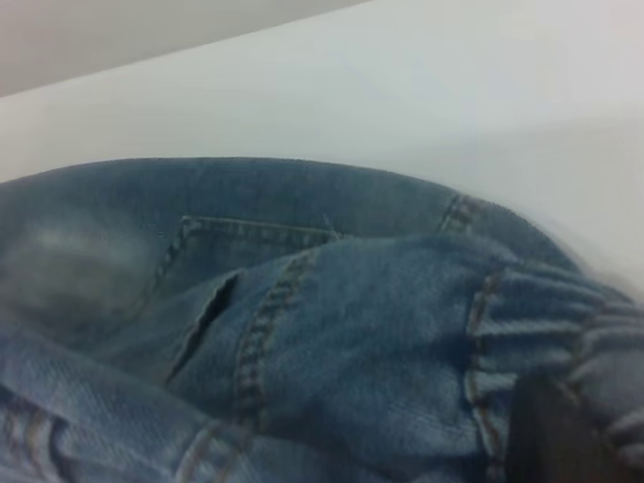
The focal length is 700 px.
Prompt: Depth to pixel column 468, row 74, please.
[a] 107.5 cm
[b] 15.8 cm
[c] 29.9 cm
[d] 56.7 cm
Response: [c]

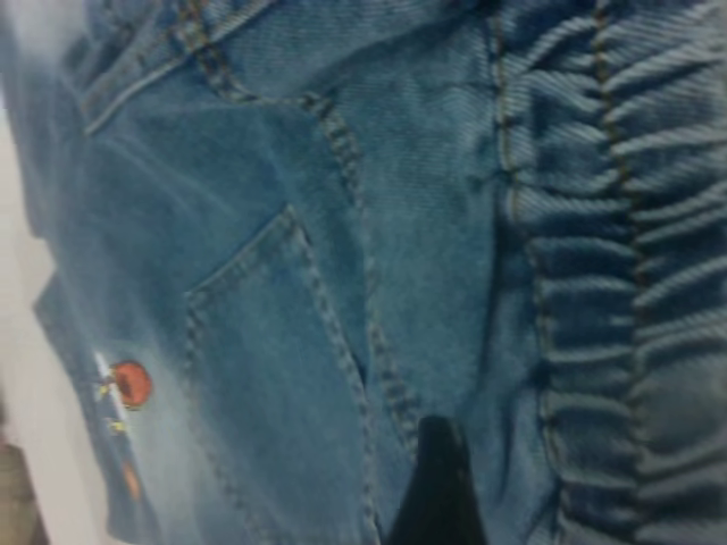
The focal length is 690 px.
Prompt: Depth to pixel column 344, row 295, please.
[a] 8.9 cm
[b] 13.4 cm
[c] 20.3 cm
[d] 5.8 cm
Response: [c]

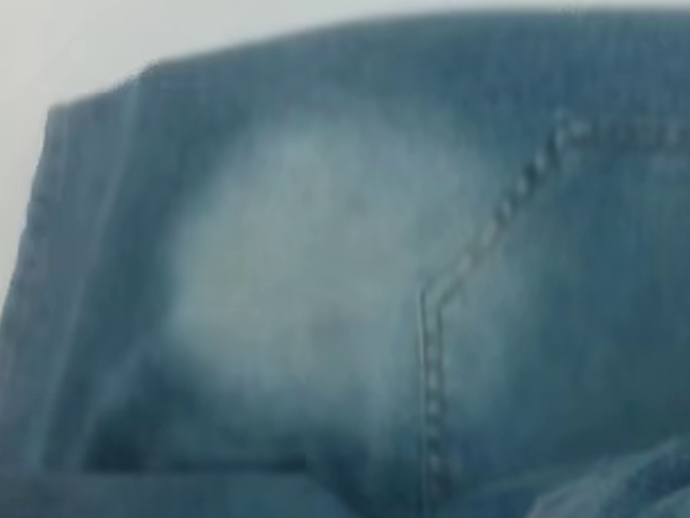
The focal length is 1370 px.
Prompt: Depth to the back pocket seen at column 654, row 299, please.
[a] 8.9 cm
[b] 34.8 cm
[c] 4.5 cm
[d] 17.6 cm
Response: [b]

